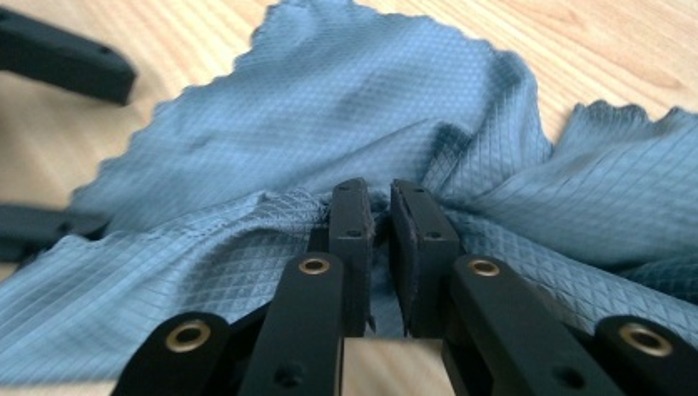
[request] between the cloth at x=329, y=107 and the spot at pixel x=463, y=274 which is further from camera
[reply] cloth at x=329, y=107
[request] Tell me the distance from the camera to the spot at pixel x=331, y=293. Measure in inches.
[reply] 2.4
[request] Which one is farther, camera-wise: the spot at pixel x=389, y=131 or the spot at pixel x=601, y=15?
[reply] spot at pixel x=601, y=15
